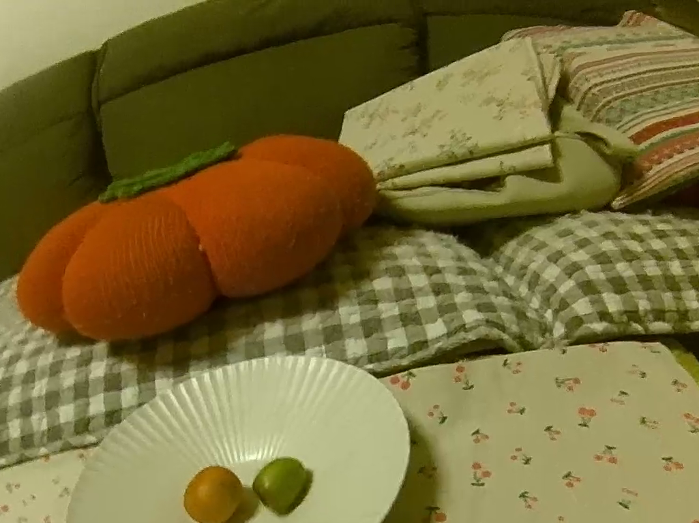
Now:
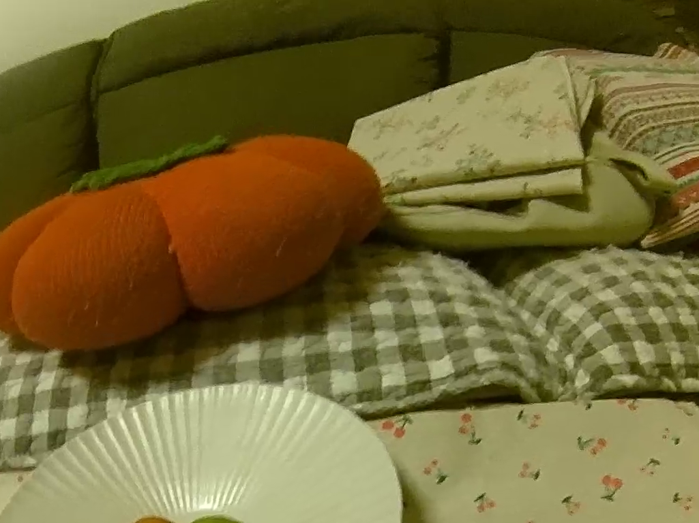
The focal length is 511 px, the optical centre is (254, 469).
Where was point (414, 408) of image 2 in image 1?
[416, 364]
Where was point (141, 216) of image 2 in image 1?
[171, 221]
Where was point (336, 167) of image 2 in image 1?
[332, 164]
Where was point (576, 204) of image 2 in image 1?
[548, 176]
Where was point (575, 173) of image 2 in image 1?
[545, 148]
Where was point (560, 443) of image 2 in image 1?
[540, 384]
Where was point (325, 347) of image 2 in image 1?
[338, 320]
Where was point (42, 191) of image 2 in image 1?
[56, 199]
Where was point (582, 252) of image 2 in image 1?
[558, 219]
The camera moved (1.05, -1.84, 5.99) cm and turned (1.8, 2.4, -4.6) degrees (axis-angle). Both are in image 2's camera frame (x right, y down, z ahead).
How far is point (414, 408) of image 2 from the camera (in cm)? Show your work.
Same point in image 1: (416, 364)
Lens distortion: too large to triangulate
Depth by eye ≈ 29.3 cm
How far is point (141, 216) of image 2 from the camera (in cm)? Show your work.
Same point in image 1: (171, 221)
Lens distortion: too large to triangulate
Depth by eye ≈ 30.1 cm
